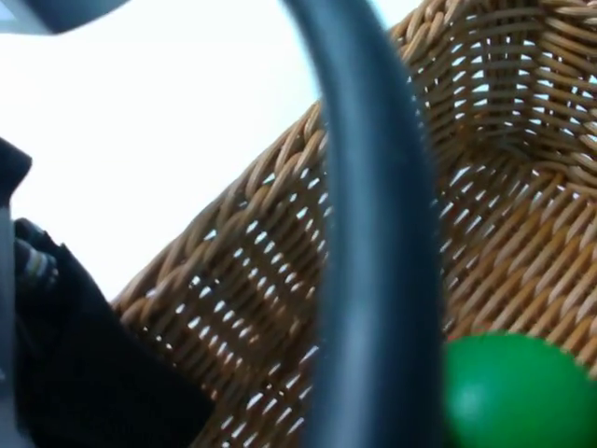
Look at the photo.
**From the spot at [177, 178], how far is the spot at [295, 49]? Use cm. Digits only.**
10.7

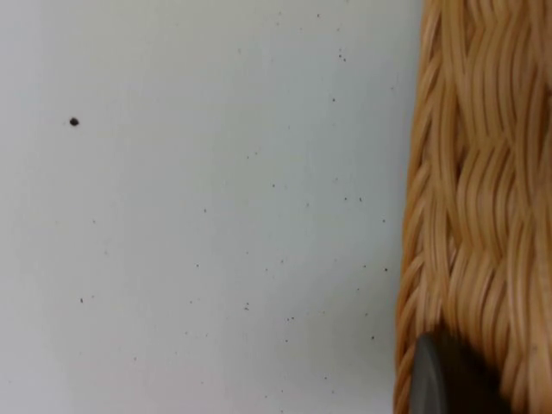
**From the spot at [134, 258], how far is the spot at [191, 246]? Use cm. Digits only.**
1.8

